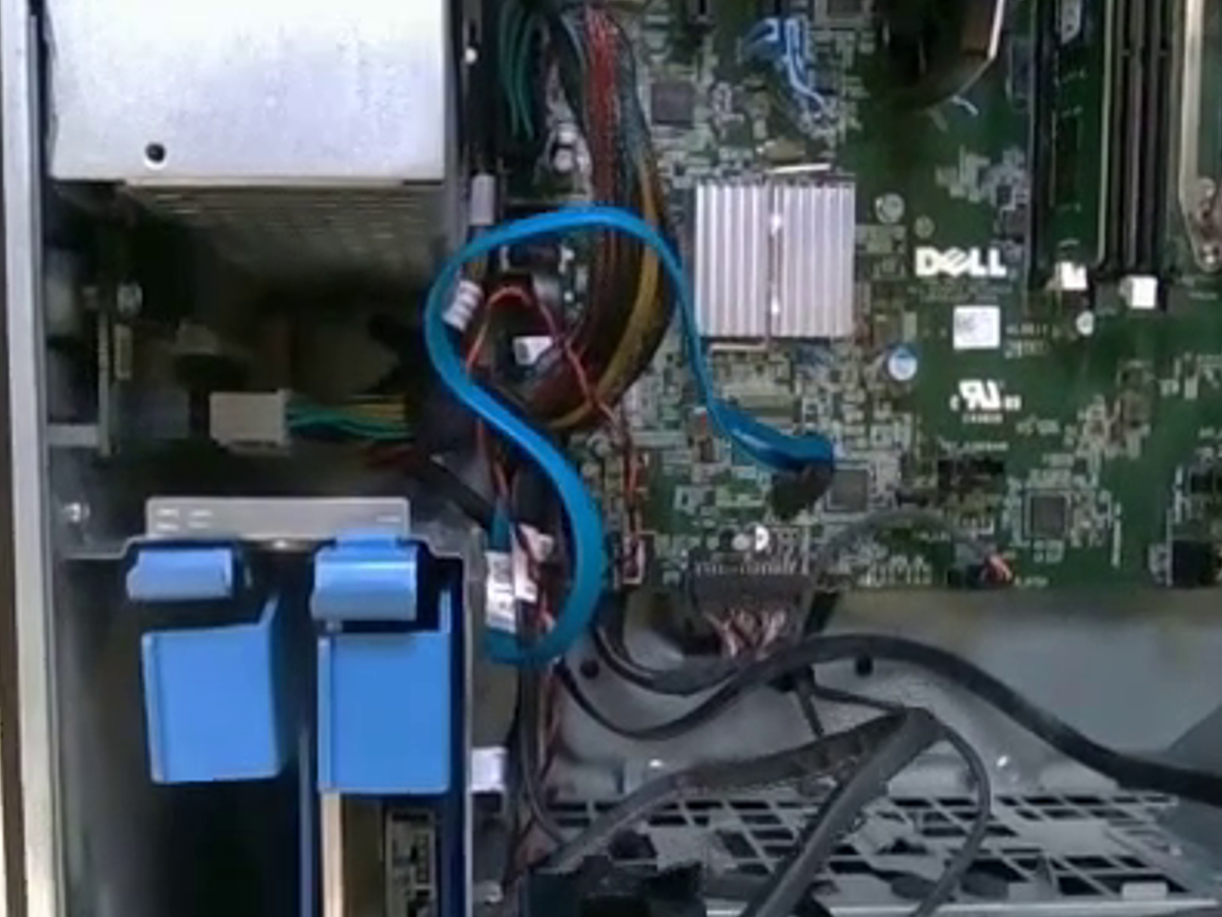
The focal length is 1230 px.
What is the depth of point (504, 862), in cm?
26.3
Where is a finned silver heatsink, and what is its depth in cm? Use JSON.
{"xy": [773, 233], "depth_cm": 33.4}
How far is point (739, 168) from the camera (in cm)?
33.9
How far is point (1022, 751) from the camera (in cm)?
36.4
